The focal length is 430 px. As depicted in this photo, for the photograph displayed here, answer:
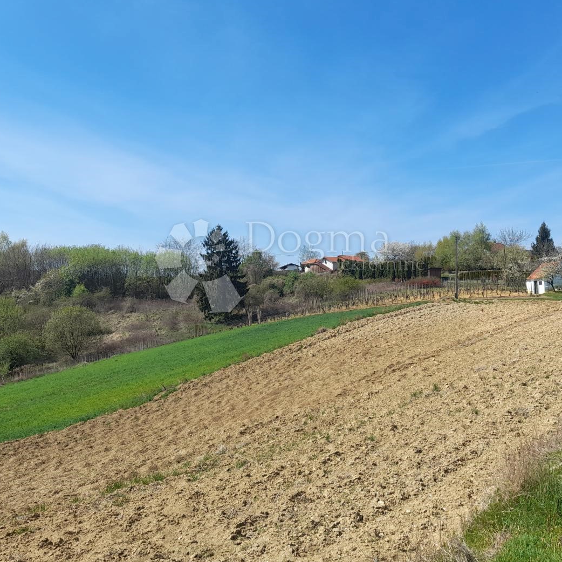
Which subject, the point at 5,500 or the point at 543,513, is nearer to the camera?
the point at 543,513

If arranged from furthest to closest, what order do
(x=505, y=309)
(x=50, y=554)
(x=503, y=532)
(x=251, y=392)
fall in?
1. (x=505, y=309)
2. (x=251, y=392)
3. (x=50, y=554)
4. (x=503, y=532)

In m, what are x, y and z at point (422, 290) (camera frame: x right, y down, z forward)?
(12.95, 0.92, 38.95)

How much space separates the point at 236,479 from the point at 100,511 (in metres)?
2.25

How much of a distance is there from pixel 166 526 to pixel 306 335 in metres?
19.1

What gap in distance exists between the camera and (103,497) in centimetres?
798

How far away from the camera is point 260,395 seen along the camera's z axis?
14291mm

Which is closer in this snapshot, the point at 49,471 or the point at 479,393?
the point at 479,393

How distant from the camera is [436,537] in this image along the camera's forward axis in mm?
4351

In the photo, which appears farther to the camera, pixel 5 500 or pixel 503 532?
pixel 5 500

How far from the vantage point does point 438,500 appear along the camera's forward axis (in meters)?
5.17

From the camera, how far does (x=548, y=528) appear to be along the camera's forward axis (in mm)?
3684

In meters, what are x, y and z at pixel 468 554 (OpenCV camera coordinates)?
(1.52, 2.21, 3.52)

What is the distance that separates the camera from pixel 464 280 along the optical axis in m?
47.3

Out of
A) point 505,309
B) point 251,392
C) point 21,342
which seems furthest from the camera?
point 21,342

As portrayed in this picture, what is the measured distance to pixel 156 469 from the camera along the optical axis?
9.10 m

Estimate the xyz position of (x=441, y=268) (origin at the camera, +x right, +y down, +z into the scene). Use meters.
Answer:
(23.12, -1.73, 61.01)

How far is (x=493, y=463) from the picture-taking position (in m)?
5.72

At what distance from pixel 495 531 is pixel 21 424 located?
63.9ft

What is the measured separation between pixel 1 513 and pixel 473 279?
49.5 meters

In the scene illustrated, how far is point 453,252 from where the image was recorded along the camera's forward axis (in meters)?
64.7

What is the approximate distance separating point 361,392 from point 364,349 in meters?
6.58

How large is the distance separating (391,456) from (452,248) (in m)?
65.7
